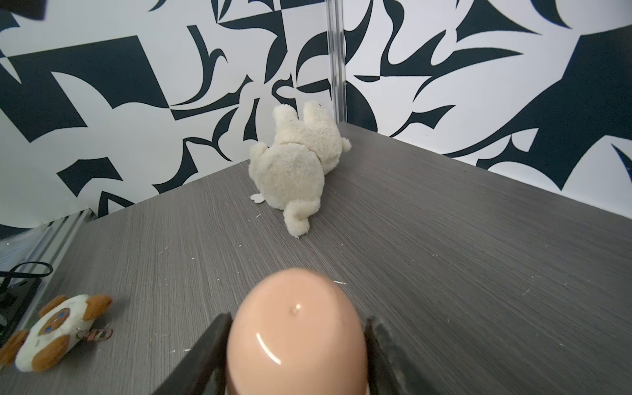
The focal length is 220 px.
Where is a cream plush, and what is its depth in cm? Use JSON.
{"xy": [288, 169], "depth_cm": 32.2}
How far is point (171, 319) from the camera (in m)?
0.265
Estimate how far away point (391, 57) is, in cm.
50.8
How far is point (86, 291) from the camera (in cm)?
32.5
